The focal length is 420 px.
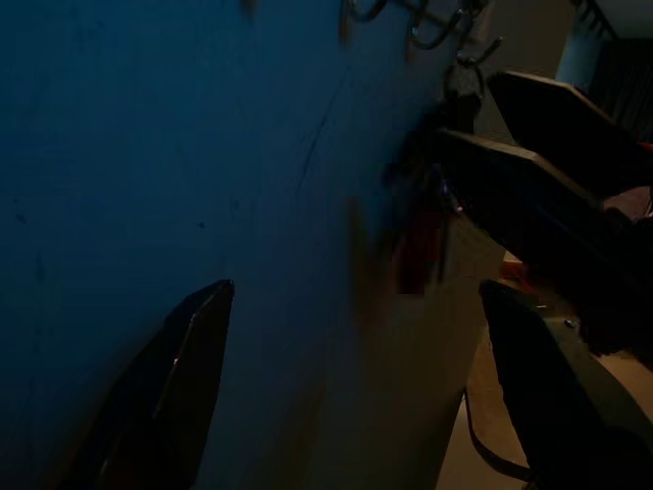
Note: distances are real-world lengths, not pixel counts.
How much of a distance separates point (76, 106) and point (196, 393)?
0.206 feet

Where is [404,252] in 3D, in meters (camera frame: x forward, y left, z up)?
(0.228, -0.041, -0.004)

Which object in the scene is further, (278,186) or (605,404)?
(278,186)

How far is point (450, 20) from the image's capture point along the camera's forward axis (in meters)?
0.194

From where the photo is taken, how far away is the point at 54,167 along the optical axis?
3.34 inches

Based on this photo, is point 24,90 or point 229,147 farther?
point 229,147

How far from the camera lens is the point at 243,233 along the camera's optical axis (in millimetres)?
133

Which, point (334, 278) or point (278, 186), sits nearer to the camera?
point (278, 186)

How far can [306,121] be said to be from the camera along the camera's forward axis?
0.467 feet

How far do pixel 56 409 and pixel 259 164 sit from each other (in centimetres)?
8.3

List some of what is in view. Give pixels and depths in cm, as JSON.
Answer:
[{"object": "keys", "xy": [420, 230], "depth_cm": 23.5}]

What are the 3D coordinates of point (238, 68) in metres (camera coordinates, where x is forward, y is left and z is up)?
(0.114, 0.025, 0.048)

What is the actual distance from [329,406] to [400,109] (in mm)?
149

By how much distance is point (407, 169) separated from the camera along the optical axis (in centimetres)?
20.9

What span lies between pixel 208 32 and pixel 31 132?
0.048 metres

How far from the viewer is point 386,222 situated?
207mm

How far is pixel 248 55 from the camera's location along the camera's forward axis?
0.116 meters

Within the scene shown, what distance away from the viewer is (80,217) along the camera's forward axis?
0.091m
